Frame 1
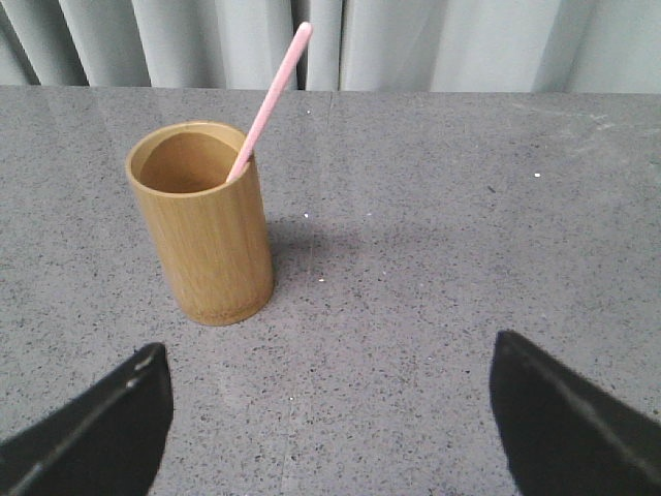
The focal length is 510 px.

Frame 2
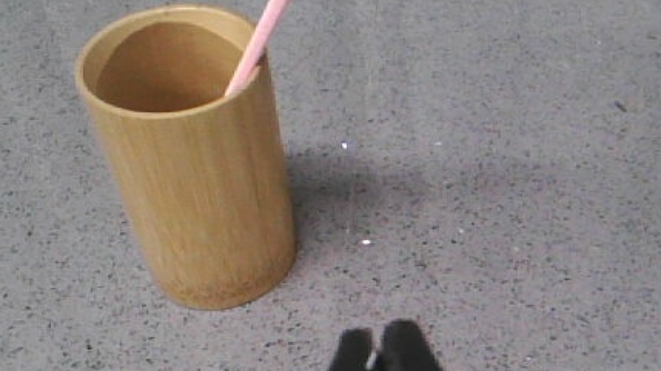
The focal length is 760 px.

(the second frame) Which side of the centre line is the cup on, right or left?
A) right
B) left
B) left

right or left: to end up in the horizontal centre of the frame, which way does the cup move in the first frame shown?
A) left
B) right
B) right

